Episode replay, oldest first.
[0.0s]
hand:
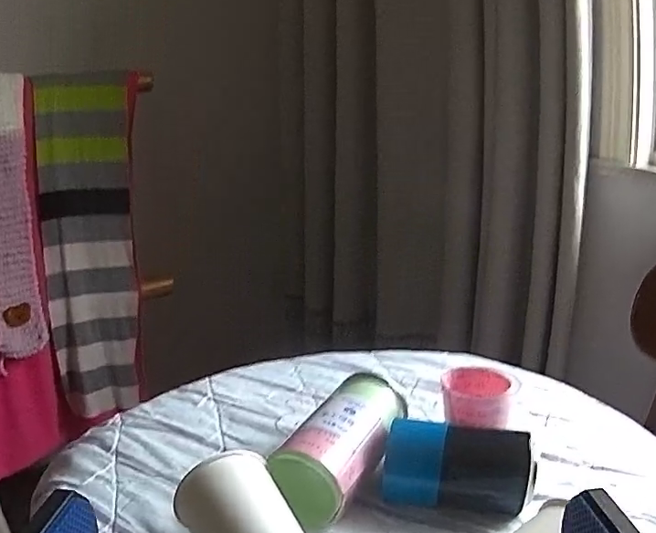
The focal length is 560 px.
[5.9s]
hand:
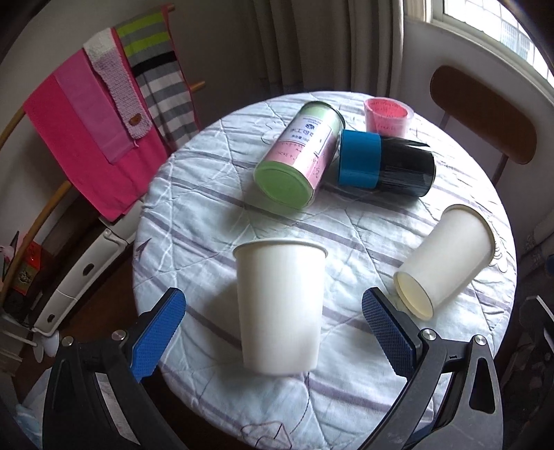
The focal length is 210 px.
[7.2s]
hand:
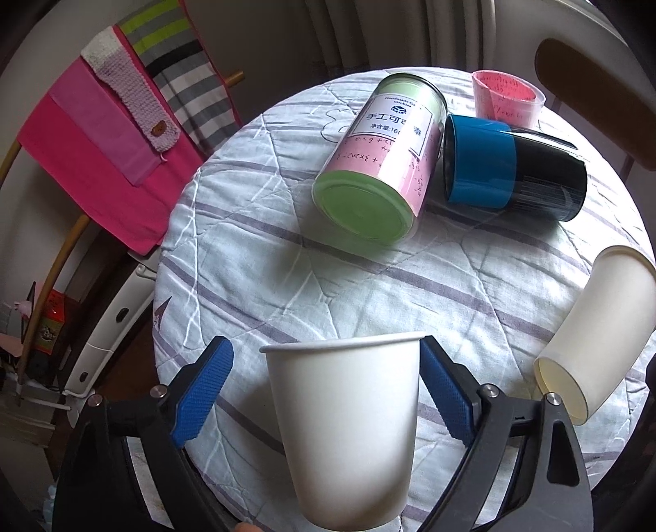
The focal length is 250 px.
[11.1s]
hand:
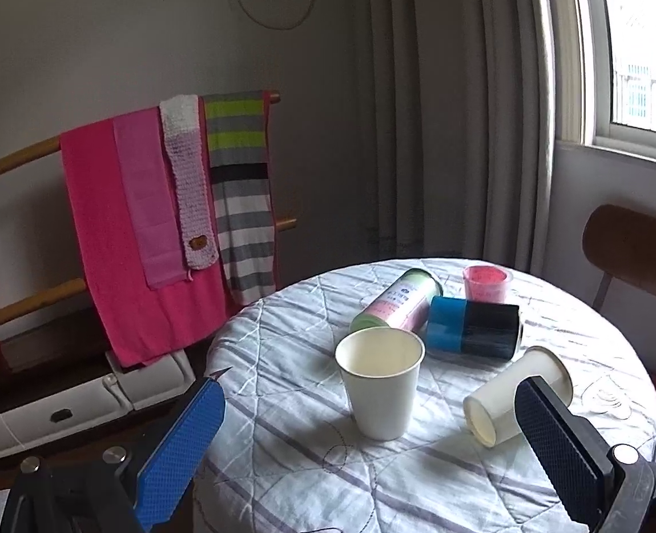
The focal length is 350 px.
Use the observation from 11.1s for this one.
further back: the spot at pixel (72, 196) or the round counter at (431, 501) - The spot at pixel (72, 196).
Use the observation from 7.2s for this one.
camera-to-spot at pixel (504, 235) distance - 14.5 centimeters.
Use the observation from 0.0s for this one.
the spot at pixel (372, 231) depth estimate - 137.0 centimeters.
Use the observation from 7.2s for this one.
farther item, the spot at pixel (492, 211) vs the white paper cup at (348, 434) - The spot at pixel (492, 211).
